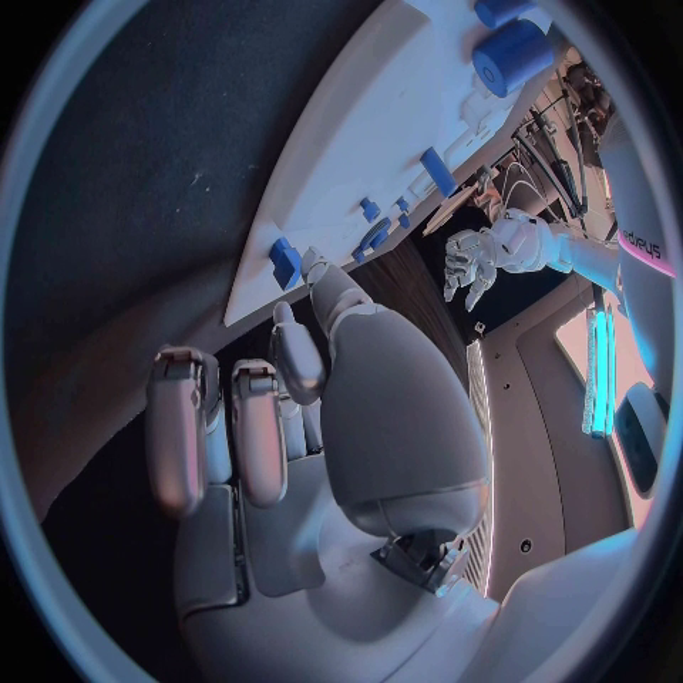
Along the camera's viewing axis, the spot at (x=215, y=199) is 2.7 inches out.
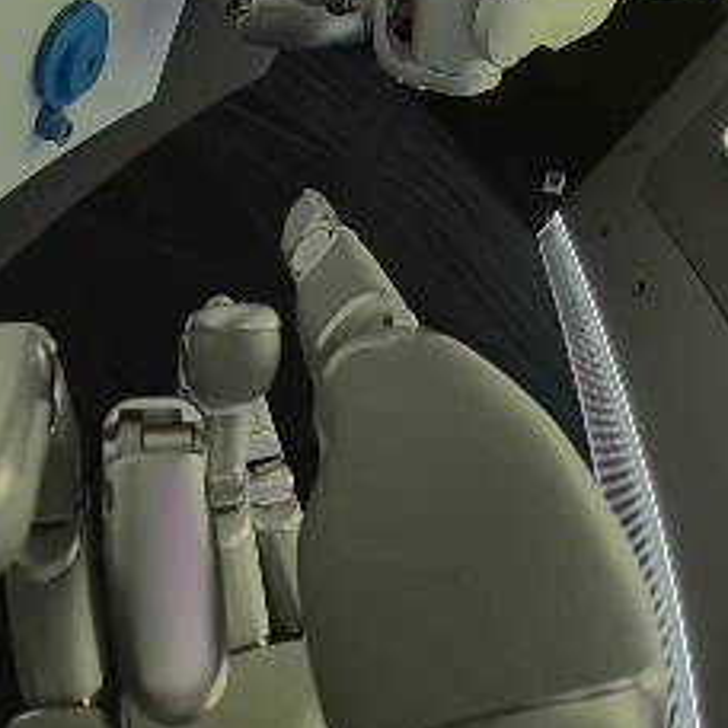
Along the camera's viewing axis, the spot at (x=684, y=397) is 55.6 inches out.
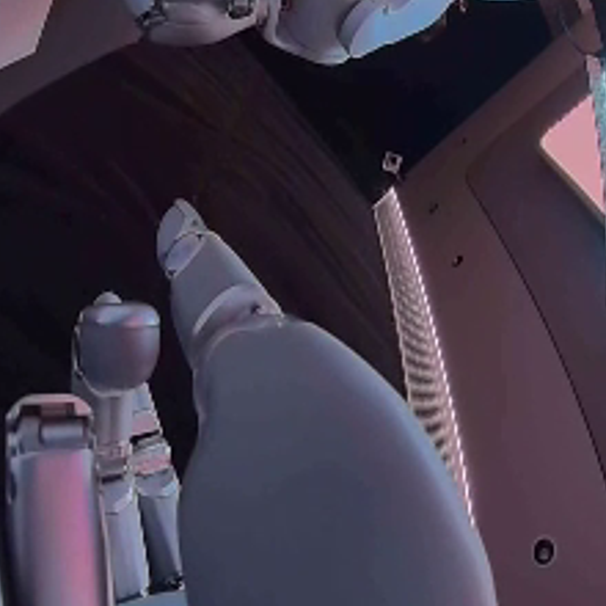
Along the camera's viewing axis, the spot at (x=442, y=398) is 67.5 inches out.
